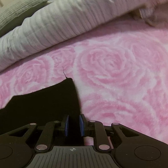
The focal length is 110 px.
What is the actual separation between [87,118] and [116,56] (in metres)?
0.153

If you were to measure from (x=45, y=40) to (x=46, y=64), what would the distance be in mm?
93

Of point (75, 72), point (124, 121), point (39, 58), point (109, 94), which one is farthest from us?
point (39, 58)

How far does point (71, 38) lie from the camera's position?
316 mm

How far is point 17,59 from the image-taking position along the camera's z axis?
1.059 feet

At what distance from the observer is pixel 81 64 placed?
245 mm

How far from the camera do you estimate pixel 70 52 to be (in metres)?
0.279

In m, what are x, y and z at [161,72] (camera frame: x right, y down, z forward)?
(0.171, -0.027, 0.184)

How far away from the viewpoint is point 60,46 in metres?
0.309

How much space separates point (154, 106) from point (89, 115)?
12.0 centimetres

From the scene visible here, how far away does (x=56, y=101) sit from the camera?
18.1 centimetres

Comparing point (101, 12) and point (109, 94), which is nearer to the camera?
point (109, 94)

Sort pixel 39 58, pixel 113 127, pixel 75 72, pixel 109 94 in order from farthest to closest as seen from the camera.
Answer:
pixel 39 58
pixel 75 72
pixel 109 94
pixel 113 127

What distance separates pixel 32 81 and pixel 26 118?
0.378ft

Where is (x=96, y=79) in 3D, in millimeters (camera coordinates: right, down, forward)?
(25, -10, 215)

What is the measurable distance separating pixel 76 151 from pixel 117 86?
16.3 centimetres

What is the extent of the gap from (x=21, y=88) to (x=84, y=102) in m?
0.183

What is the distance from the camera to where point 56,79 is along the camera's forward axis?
0.785 feet

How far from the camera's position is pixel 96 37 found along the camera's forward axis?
0.291m

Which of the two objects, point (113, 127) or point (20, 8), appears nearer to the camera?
point (113, 127)

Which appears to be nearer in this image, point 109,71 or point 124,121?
point 124,121

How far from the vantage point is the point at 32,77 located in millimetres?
266

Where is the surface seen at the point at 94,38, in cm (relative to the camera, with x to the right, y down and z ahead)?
(3.3, -13.6, 29.1)
